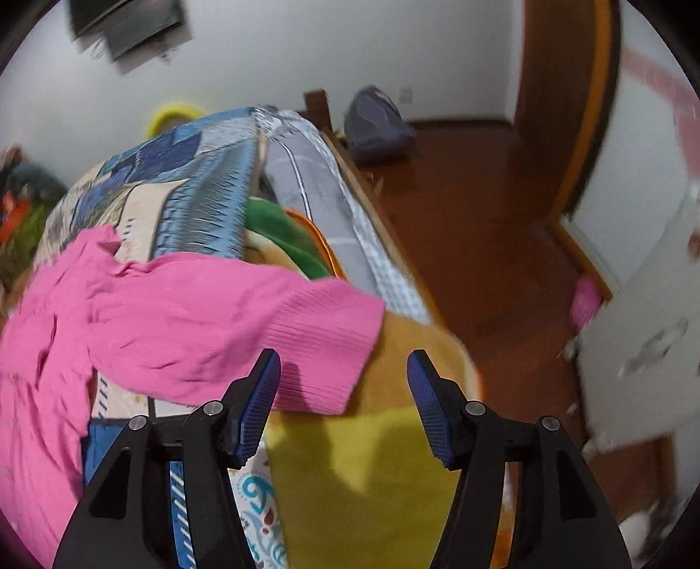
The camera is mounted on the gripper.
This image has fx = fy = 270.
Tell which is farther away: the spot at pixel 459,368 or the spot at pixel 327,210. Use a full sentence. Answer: Seen from the camera, of the spot at pixel 459,368 and the spot at pixel 327,210 the further one is the spot at pixel 327,210.
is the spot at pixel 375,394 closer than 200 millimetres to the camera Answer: yes
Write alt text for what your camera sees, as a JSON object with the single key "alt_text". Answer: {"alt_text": "A robot gripper's two black fingers above a bed with colourful patterned bedding and a pink long-sleeved garment, with a dark reddish-brown floor beyond."}
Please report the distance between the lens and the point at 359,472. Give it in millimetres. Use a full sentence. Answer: The camera sees the point at 359,472 at a depth of 123 millimetres.
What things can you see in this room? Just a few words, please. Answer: Bed, pink garment, patterned bedding, grey bag, wooden floor, doorway
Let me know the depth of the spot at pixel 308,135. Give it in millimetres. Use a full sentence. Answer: From where the picture was taken, the spot at pixel 308,135 is about 510 millimetres away.
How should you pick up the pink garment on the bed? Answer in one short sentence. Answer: Pinch a fold of the fabric gently and lift it slowly so it doesn't snag or stretch.
